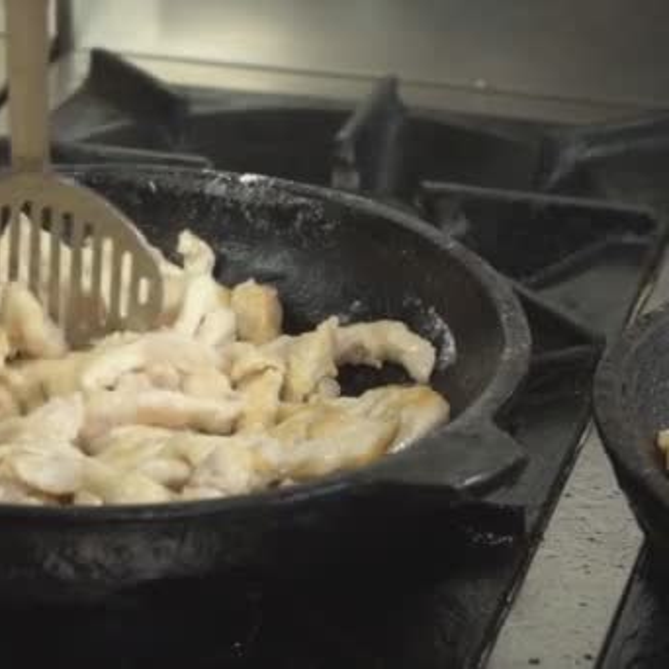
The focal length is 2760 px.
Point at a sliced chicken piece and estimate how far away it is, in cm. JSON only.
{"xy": [159, 411], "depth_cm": 102.7}
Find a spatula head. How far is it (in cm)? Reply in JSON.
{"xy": [28, 253], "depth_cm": 109.2}
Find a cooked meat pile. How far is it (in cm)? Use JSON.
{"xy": [73, 398], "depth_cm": 101.9}
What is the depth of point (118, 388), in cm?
102.9
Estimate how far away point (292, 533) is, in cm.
89.2
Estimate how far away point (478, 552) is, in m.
0.98
